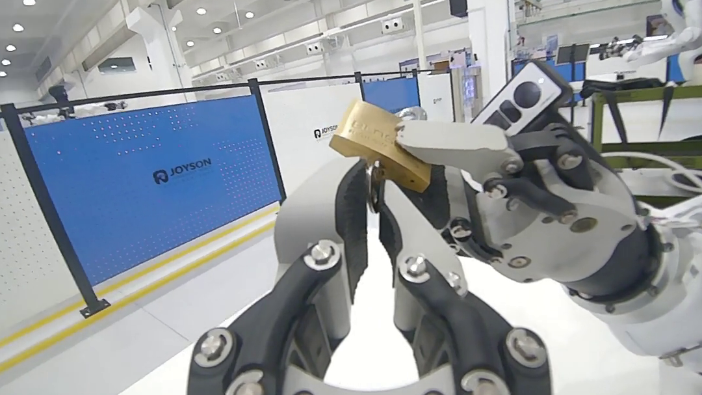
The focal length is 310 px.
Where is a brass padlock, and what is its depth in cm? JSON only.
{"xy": [369, 138], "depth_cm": 13.0}
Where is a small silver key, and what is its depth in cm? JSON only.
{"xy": [377, 176], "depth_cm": 13.3}
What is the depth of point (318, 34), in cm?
712.3
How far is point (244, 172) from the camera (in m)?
2.404
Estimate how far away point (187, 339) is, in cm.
135.3
